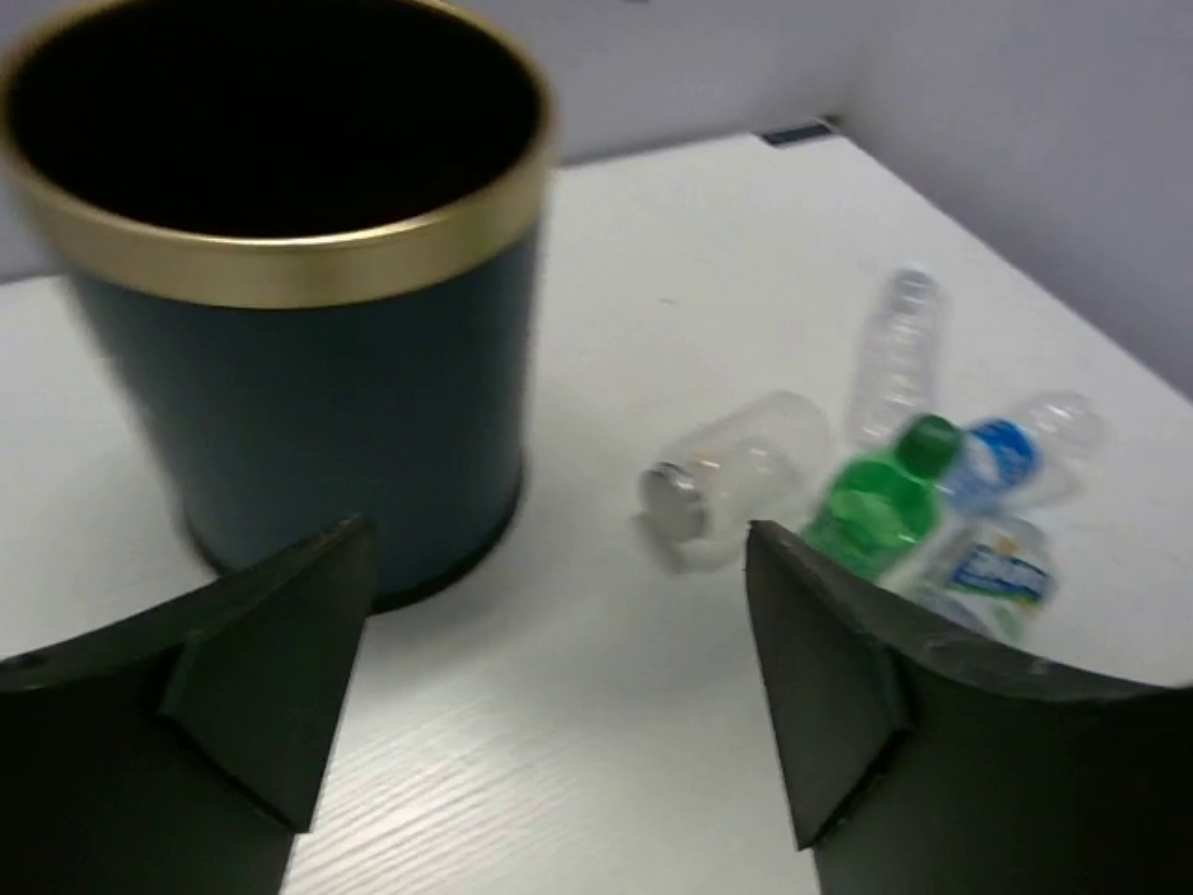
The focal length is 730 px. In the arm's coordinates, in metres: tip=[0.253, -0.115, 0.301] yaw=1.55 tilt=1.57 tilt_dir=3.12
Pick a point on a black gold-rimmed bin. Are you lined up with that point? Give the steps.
Black gold-rimmed bin: at (284, 194)
Going straight down, the gripper lands at: (487, 845)
Offset right in the image ≈ -0.154 m
Offset up in the image ≈ 0.302 m
Image right, in the arm's axes = (cos(yaw), sin(yaw)) = (cos(1.55), sin(1.55)) = (0.021, 1.000)
Image up, in the arm's axes = (-sin(yaw), cos(yaw)) = (-1.000, 0.021)
Move = offset right × image right + offset up × image up = -0.154 × (0.021, 1.000) + 0.302 × (-1.000, 0.021) = (-0.305, -0.148) m
New position = tip + move = (0.253, -0.115) + (-0.305, -0.148) = (-0.052, -0.263) m
Length of the move = √((-0.305)² + (-0.148)²) = 0.339 m
Lined up (within 0.02 m)? 0.339 ≥ 0.02, so no
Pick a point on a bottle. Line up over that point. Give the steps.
Bottle: at (880, 508)
Going straight down, the gripper lands at: (487, 845)
Offset right in the image ≈ 0.196 m
Offset up in the image ≈ 0.153 m
Image right, in the arm's axes = (cos(yaw), sin(yaw)) = (cos(1.55), sin(1.55)) = (0.021, 1.000)
Image up, in the arm's axes = (-sin(yaw), cos(yaw)) = (-1.000, 0.021)
Move = offset right × image right + offset up × image up = 0.196 × (0.021, 1.000) + 0.153 × (-1.000, 0.021) = (-0.149, 0.199) m
New position = tip + move = (0.253, -0.115) + (-0.149, 0.199) = (0.104, 0.084) m
Length of the move = √((-0.149)² + 0.199²) = 0.249 m
Already lined up (within 0.02 m)? 0.249 ≥ 0.02, so no
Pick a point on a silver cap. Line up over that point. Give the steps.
Silver cap: at (668, 493)
Going straight down, the gripper lands at: (487, 845)
Offset right in the image ≈ 0.093 m
Offset up in the image ≈ 0.195 m
Image right, in the arm's axes = (cos(yaw), sin(yaw)) = (cos(1.55), sin(1.55)) = (0.021, 1.000)
Image up, in the arm's axes = (-sin(yaw), cos(yaw)) = (-1.000, 0.021)
Move = offset right × image right + offset up × image up = 0.093 × (0.021, 1.000) + 0.195 × (-1.000, 0.021) = (-0.193, 0.097) m
New position = tip + move = (0.253, -0.115) + (-0.193, 0.097) = (0.060, -0.018) m
Length of the move = √((-0.193)² + 0.097²) = 0.216 m
Already lined up (within 0.02 m)? 0.216 ≥ 0.02, so no
